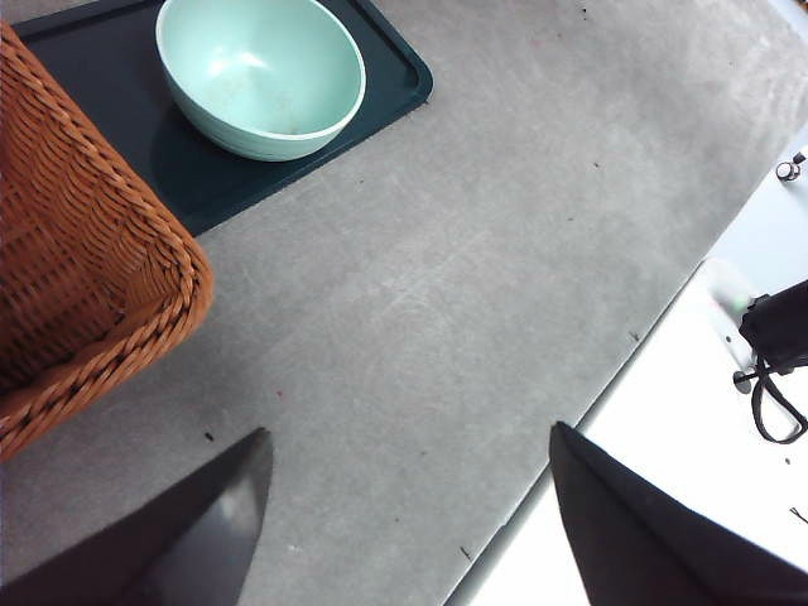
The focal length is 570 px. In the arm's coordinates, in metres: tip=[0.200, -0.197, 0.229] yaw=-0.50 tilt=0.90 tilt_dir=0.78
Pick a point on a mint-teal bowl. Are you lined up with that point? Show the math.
Mint-teal bowl: at (259, 76)
Where the gripper would land, going straight down: (279, 541)
Gap right in the picture: about -0.047 m
Gap up in the picture: about 0.291 m
Picture right, in the arm's axes = (cos(yaw), sin(yaw)) = (cos(-0.50), sin(-0.50)) = (0.878, -0.479)
Picture up, in the arm's axes = (-sin(yaw), cos(yaw)) = (0.479, 0.878)
Move = gap right * picture right + gap up * picture up = -0.047 * (0.878, -0.479) + 0.291 * (0.479, 0.878) = (0.098, 0.278) m
New position = tip + move = (0.200, -0.197) + (0.098, 0.278) = (0.298, 0.081) m
Distance to move = sqrt(0.098^2 + 0.278^2) = 0.295 m
Lined up (within 0.02 m)? 0.295 >= 0.02, so no
